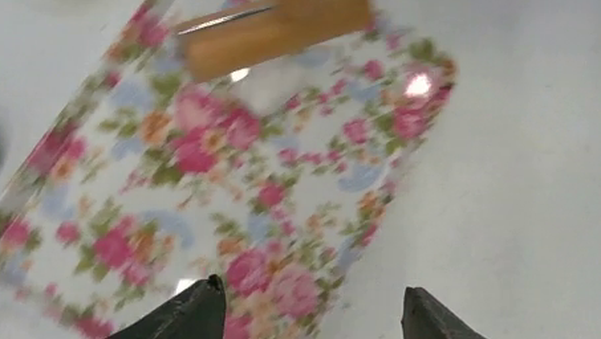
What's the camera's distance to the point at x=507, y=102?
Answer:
approximately 17.2 inches
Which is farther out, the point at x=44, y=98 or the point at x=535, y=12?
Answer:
the point at x=535, y=12
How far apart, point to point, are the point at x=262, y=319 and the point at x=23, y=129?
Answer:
approximately 7.9 inches
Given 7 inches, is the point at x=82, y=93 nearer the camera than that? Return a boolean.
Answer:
false
